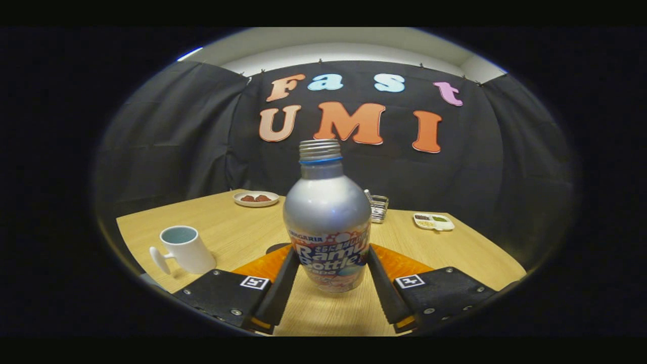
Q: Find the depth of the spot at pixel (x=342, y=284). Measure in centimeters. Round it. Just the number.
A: 13
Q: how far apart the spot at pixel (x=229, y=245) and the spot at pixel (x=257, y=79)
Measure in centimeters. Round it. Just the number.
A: 135
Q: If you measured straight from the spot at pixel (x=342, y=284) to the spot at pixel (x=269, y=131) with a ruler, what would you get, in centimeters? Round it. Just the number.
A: 116
